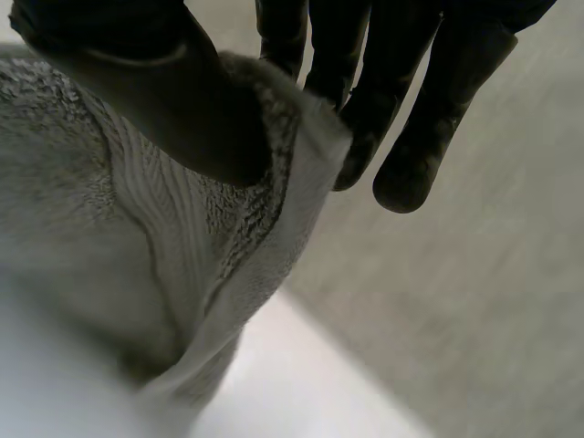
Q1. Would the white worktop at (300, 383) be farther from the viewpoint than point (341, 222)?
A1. No

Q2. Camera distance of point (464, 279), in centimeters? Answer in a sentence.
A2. From where the picture was taken, point (464, 279) is about 59.5 cm away.

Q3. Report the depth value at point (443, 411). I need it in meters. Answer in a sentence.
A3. The camera sees point (443, 411) at a depth of 0.610 m.

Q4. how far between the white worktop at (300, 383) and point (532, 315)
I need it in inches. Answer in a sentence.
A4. The 3D distance between the white worktop at (300, 383) and point (532, 315) comes to 14.9 in.

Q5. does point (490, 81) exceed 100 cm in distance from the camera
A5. No

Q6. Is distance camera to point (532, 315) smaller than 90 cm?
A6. Yes

